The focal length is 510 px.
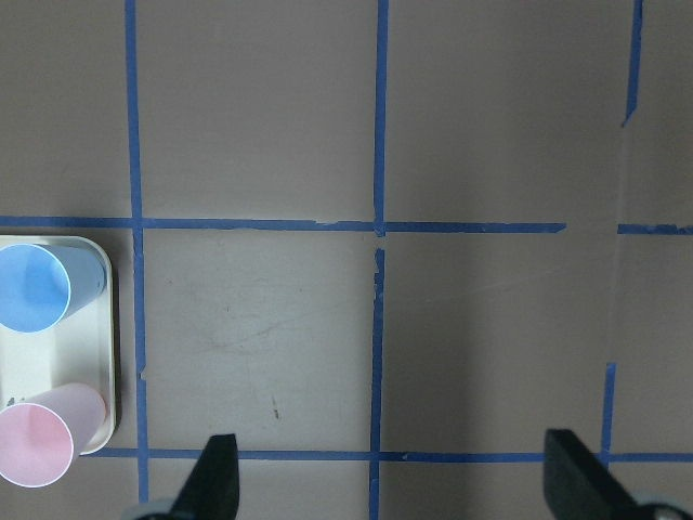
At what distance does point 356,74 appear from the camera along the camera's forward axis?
0.474 m

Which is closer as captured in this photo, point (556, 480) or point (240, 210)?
point (556, 480)

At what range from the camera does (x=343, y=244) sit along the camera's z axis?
495 mm

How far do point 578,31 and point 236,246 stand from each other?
0.382 meters

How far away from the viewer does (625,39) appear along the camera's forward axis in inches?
18.60

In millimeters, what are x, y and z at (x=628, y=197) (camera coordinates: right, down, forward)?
(266, -60, 493)

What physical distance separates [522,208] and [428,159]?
0.104m

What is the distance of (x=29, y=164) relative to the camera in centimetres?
48.2

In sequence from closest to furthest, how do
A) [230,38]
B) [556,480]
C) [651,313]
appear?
[556,480] < [230,38] < [651,313]

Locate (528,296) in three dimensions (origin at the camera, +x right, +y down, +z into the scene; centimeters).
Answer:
(17.3, 3.7, 50.5)

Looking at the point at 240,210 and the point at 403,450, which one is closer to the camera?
the point at 240,210

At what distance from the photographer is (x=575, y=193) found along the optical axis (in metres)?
0.492

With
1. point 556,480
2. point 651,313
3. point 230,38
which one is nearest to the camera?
point 556,480

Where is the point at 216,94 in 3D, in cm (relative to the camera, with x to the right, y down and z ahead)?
(-13.1, -15.4, 47.5)

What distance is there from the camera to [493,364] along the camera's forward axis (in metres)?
0.513

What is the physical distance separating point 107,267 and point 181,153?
13.0 centimetres

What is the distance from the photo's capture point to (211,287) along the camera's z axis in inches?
19.66

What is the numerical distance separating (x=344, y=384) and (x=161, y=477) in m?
0.215

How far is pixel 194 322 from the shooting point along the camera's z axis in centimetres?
50.4

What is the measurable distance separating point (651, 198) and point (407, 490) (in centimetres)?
38.3

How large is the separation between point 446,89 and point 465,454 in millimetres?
367

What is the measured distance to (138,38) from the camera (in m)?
0.467

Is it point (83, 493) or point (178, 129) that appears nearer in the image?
point (178, 129)
